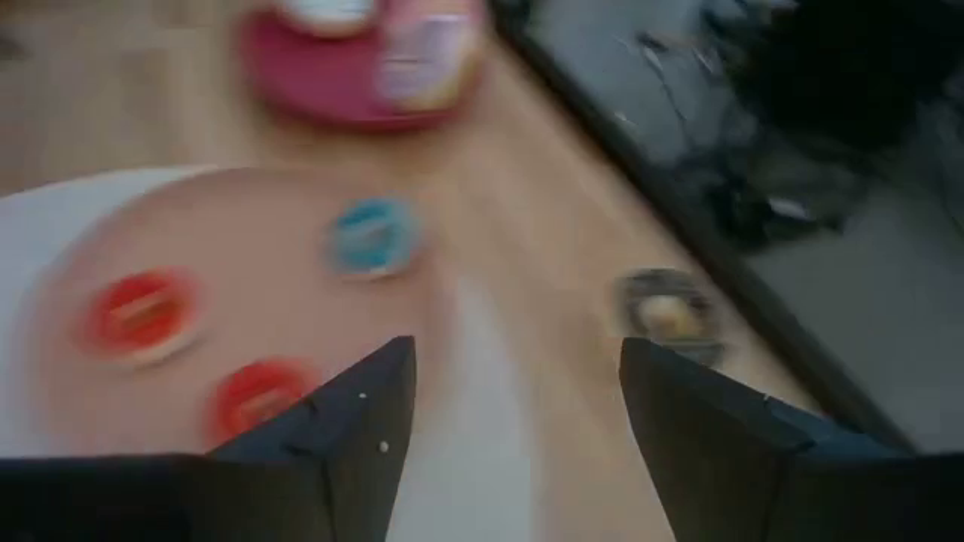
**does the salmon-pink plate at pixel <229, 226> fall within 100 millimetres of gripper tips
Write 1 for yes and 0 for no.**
0

